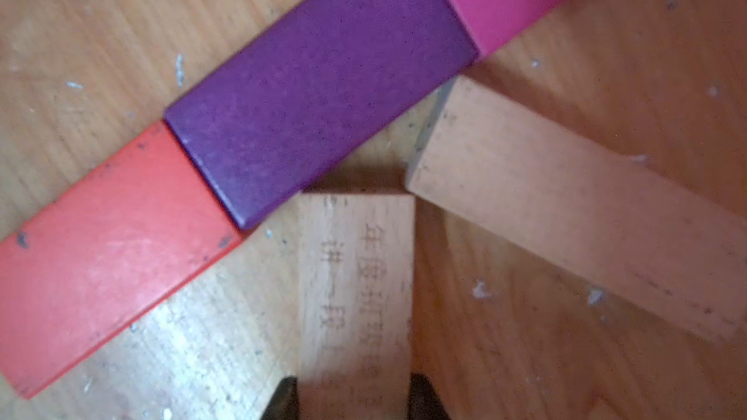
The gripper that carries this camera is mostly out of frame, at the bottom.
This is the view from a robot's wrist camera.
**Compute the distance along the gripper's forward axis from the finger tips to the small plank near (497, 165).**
around 1.1cm

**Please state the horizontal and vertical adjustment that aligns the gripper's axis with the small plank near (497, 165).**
2.9cm right; 5.3cm up

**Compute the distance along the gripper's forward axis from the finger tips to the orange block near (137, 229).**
around 0.6cm

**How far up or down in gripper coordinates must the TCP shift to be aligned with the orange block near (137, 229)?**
4.1cm up

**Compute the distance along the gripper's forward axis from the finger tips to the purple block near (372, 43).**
around 1.8cm

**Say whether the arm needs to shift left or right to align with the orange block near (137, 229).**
left

